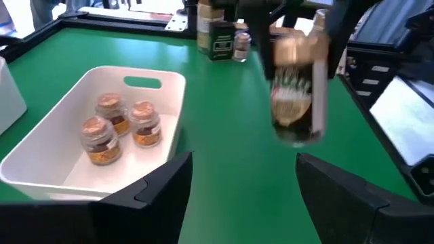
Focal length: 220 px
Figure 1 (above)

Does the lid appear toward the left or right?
left

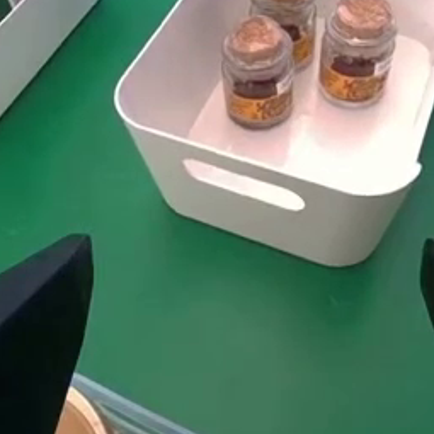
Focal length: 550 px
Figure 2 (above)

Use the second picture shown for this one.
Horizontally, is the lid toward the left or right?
right

